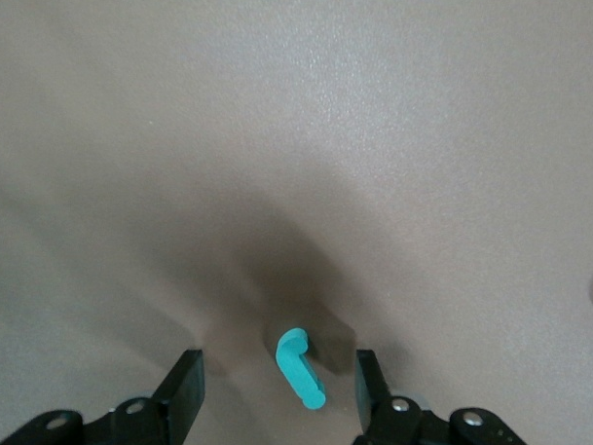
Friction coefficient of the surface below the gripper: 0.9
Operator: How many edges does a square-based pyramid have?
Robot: A square-based pyramid has eight edges.
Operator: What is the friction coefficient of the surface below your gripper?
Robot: 0.9
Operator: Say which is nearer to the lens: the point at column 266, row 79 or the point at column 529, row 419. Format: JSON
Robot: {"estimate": "point at column 266, row 79"}
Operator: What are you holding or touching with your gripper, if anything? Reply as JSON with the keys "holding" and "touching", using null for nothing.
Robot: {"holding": null, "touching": null}
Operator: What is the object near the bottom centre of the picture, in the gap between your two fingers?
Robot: It is a small teal piece shaped like a hook.
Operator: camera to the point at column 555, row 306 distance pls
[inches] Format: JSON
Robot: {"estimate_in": 6.1}
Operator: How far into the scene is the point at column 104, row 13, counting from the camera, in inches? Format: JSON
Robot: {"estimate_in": 5.3}
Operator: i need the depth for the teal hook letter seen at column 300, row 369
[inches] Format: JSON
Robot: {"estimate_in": 6.0}
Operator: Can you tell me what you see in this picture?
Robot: A small teal hook-shaped piece lies on a plain, pale surface between two black gripper fingers, with soft shadows around it.
